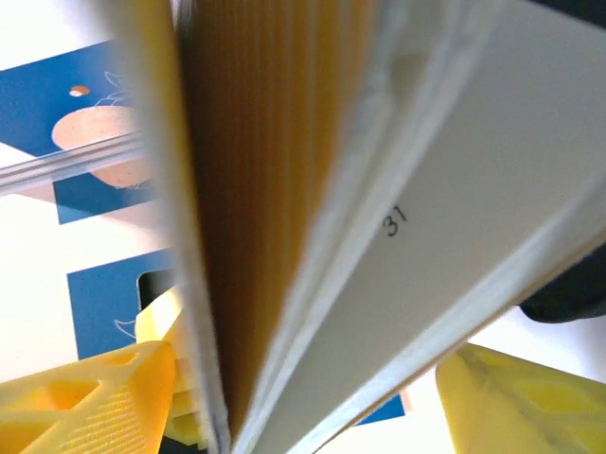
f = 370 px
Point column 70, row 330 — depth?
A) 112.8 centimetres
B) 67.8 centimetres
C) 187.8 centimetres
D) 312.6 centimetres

B

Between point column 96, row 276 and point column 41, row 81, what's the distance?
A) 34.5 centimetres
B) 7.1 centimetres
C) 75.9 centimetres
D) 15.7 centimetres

A

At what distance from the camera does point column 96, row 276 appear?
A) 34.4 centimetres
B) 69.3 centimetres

B

